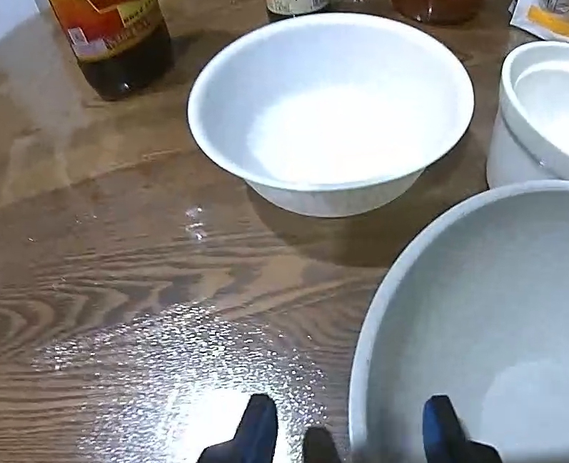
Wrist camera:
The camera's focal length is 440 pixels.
[request] From the camera, how far is pixel <66, 343>, in inches? Just the number.
[reply] 6.9
[request] Find the distance between pixel <47, 186> and the camera. Give it in inches. Just the number.
[reply] 9.3
[request] Please report the distance between the lens and pixel <336, 386>. Give it in inches. Just the number.
[reply] 5.9
[request] Which is nearest the camera out of pixel <457, 333> and pixel <61, 291>?
[reply] pixel <457, 333>
[request] Quick one: depth of pixel <183, 407>, in inches? Just the number.
[reply] 6.0
